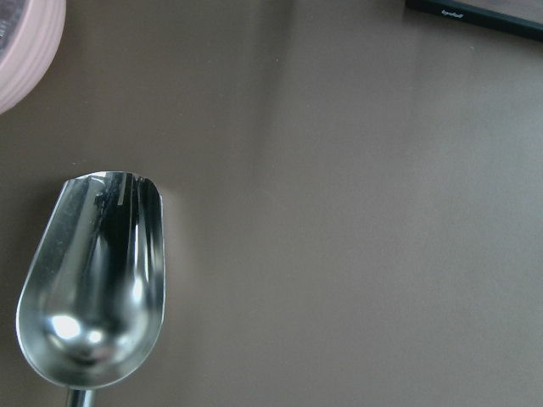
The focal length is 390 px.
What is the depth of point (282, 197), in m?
0.300
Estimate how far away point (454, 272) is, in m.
0.305
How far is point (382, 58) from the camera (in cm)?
29.6
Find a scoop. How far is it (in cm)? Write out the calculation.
Position in the image: (92, 281)
Opposite edges: (65, 386), (136, 175)
Span in pixels = sqrt((136 - 65)^2 + (386 - 175)^2) = 223 px
Actual span: about 14.7 cm
Depth = focal length * actual span / span in pixels = 390 * 14.7 / 223 = 25.7 cm
